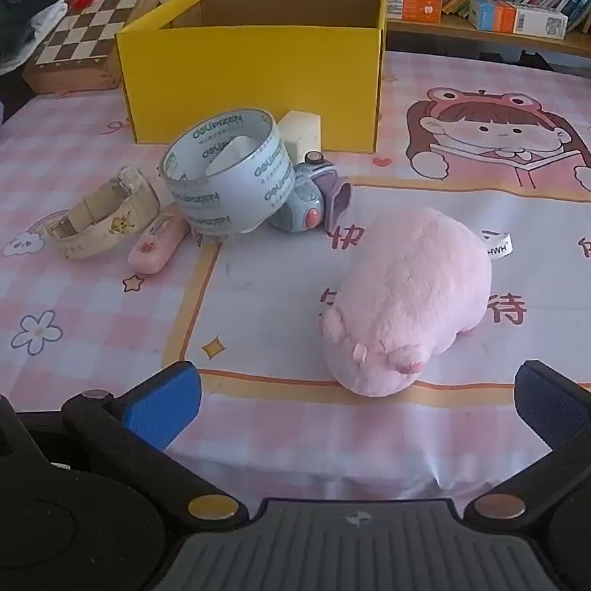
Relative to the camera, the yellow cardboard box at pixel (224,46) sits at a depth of 36.9 cm.
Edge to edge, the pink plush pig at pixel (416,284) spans 6.3 cm.
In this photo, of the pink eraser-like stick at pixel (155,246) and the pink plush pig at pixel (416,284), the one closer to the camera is the pink plush pig.
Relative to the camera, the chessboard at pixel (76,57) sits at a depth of 51.3 cm.
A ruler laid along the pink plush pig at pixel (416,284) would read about 9.9 cm.
